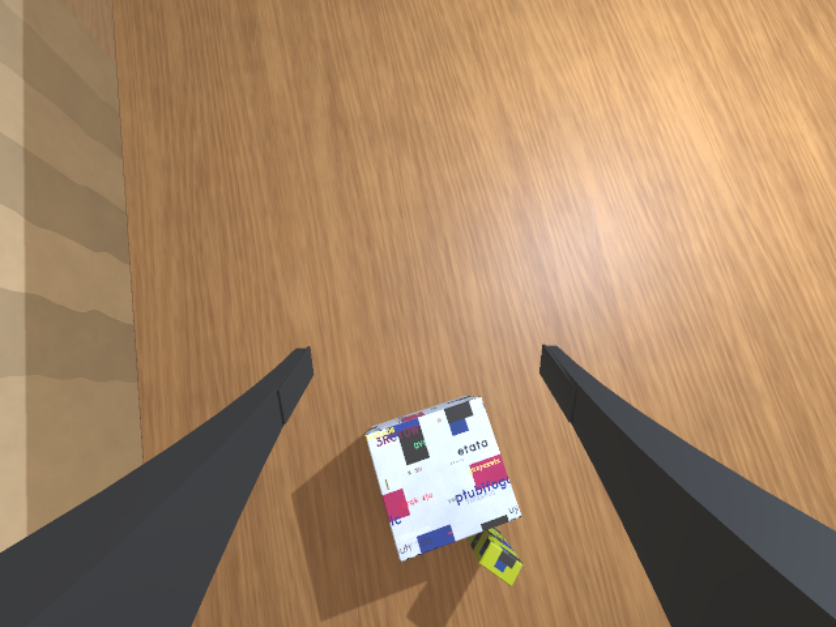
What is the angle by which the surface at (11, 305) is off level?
90°
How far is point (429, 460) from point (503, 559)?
3.3 in
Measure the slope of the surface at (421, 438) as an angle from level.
0°
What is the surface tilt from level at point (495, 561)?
0°
